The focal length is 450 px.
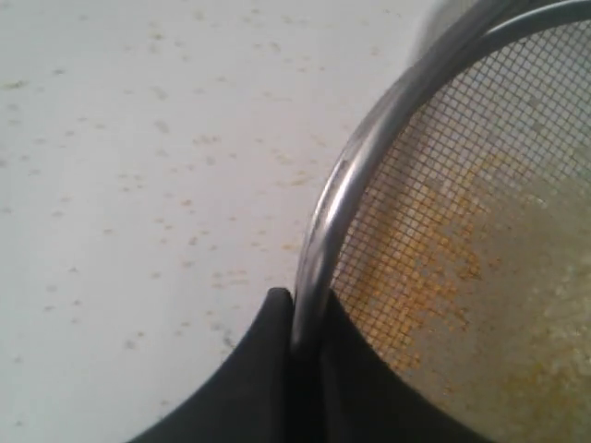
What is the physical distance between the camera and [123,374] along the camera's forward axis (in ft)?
0.600

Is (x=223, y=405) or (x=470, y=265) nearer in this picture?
(x=223, y=405)

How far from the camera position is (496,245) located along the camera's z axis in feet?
0.616

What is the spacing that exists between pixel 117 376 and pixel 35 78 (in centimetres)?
12.1

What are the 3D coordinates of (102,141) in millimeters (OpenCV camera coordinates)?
(-77, -24, 182)

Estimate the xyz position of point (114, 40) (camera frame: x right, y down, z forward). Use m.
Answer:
(-0.072, -0.064, 0.183)

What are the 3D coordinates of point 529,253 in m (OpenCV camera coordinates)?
(0.097, 0.022, 0.190)

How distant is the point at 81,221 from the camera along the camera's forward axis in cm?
18.1

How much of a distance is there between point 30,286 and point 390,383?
15.7 centimetres

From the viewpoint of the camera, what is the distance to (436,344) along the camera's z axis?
18.6 cm

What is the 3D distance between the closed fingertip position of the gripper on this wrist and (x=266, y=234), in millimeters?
76

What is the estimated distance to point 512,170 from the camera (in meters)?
0.183

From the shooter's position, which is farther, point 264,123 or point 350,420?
point 264,123

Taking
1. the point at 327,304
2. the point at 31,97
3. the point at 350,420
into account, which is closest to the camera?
the point at 350,420

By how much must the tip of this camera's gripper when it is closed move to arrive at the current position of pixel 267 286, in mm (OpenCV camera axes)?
(-13, 4, 73)

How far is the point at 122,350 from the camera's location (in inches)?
7.20

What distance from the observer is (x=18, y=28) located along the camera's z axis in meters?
0.178

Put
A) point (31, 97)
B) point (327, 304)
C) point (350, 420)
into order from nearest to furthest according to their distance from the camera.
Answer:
point (350, 420)
point (327, 304)
point (31, 97)

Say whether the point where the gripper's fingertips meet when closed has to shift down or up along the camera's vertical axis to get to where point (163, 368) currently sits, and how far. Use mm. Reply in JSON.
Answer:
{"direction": "down", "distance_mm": 36}

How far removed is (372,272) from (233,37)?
0.370 ft

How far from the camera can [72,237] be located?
7.10 inches

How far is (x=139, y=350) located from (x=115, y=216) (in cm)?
5.5

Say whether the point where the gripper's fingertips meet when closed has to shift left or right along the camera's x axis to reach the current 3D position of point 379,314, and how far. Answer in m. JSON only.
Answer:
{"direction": "right", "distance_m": 0.032}

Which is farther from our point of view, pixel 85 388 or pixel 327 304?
pixel 85 388

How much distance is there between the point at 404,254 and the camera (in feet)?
0.594

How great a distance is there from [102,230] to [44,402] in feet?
0.229

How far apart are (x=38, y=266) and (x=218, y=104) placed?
0.312ft
